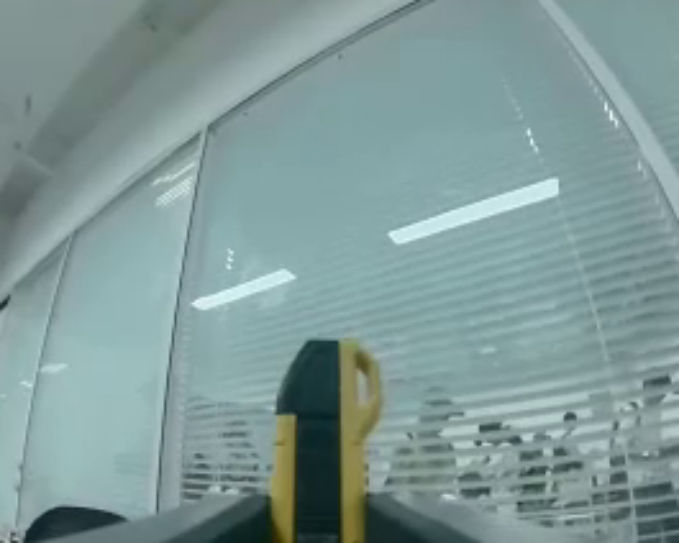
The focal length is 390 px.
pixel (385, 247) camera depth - 72cm
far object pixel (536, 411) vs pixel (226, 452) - pixel (226, 452)
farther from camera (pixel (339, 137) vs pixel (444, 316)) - pixel (339, 137)
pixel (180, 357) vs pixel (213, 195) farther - pixel (213, 195)
